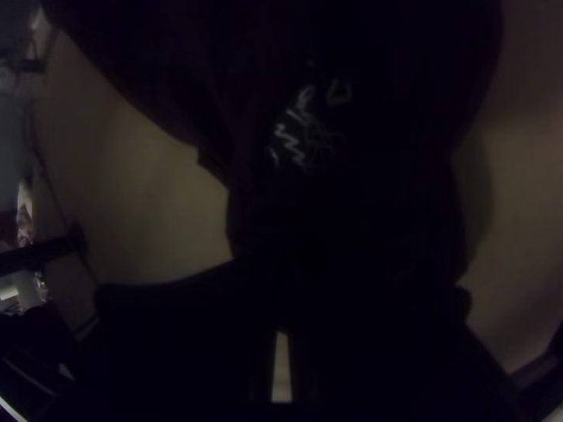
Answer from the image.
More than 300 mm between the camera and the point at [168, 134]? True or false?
False.
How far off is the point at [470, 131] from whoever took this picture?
Approx. 114 mm.
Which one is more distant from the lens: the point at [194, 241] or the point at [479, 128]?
The point at [194, 241].
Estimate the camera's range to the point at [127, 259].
Approx. 252 mm.
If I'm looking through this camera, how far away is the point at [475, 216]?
Approx. 124 mm.
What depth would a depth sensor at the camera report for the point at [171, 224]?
Approx. 211 mm.
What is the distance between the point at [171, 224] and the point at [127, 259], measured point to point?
Approx. 94 mm.
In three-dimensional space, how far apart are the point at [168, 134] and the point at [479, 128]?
Approx. 213 mm.
